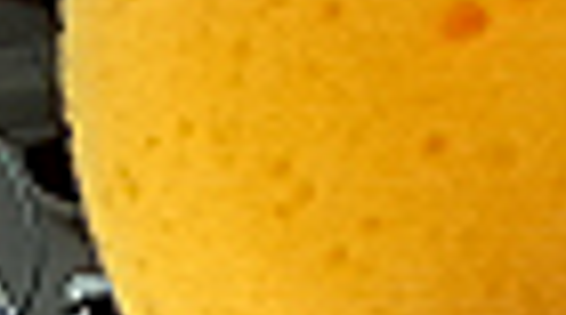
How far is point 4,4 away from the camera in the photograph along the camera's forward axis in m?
0.324

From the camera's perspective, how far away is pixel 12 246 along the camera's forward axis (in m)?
0.515

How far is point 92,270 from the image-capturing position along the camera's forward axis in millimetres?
488

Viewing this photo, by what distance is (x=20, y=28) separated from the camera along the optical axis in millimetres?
339

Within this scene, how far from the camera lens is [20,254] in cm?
51.4
